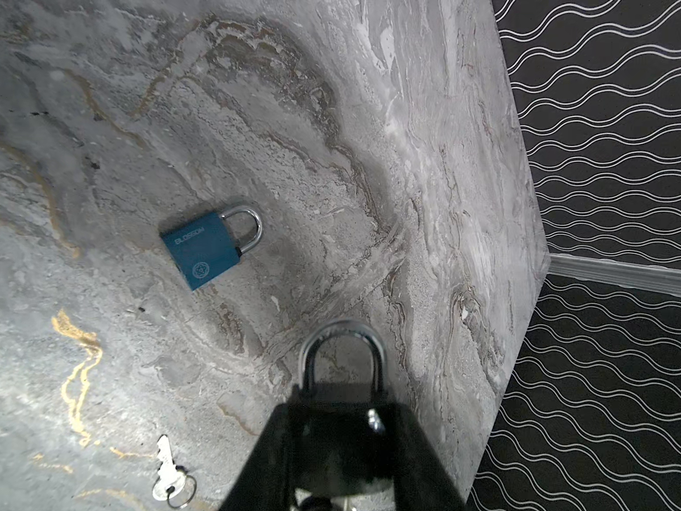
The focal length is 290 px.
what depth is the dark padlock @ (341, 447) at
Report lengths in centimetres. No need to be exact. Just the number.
8
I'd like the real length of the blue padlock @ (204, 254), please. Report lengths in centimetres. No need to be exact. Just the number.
6
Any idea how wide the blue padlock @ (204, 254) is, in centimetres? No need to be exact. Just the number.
4
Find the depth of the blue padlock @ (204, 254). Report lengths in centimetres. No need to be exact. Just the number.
18
